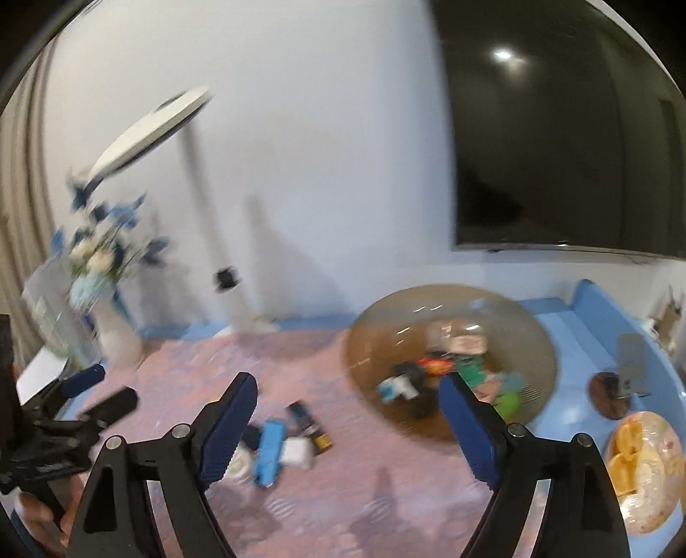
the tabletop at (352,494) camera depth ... 21.8 centimetres
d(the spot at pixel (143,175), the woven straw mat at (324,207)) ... Not in frame
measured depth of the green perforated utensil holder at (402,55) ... Not in this picture
